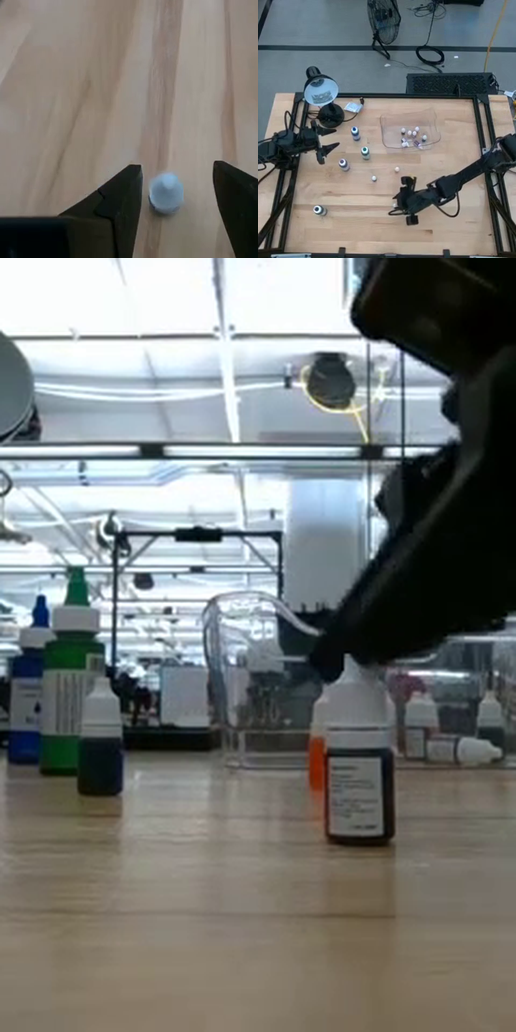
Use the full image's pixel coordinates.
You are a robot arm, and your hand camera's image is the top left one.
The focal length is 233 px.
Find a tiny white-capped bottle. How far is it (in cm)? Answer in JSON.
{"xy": [165, 193], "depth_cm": 11.2}
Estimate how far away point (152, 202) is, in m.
0.12
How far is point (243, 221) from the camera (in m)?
0.08
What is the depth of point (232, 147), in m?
0.16
